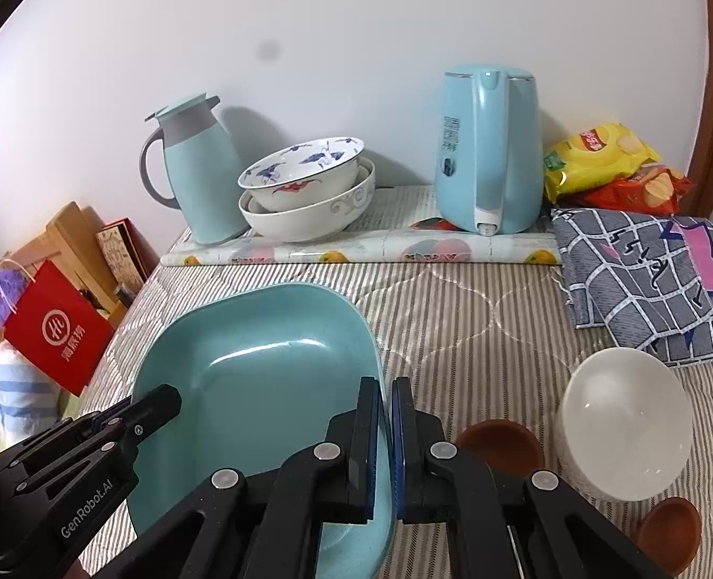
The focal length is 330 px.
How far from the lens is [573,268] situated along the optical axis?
0.932 feet

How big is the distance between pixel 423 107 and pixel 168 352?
1.490 feet

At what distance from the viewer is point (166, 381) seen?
0.530 ft

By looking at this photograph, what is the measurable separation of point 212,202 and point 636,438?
24.00 inches

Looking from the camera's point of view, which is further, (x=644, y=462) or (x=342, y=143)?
(x=342, y=143)

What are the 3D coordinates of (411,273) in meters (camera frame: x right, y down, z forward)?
(0.063, -0.019, 0.377)

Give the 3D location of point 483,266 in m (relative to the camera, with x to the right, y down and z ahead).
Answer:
(0.147, -0.028, 0.361)

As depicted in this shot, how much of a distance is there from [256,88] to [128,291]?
1.890ft

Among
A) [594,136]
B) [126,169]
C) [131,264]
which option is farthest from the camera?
[131,264]

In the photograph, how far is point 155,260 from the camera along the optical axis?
81.0cm

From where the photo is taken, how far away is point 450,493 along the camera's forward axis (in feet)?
0.208

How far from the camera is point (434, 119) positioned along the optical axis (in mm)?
437

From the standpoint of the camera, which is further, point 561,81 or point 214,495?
point 561,81

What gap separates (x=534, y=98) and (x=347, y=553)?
423mm

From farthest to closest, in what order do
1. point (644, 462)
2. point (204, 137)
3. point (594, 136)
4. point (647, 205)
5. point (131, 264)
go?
point (131, 264)
point (204, 137)
point (594, 136)
point (647, 205)
point (644, 462)

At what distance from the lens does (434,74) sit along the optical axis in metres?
0.387

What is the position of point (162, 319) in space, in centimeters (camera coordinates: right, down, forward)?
(-29.1, 4.1, 42.5)

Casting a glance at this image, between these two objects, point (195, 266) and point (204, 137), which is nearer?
point (204, 137)

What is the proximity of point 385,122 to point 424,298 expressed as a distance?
0.959 ft

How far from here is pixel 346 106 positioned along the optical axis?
0.450 metres

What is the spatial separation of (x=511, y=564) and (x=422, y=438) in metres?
0.047

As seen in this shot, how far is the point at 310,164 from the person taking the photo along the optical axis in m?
0.501

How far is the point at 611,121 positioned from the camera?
0.345 metres
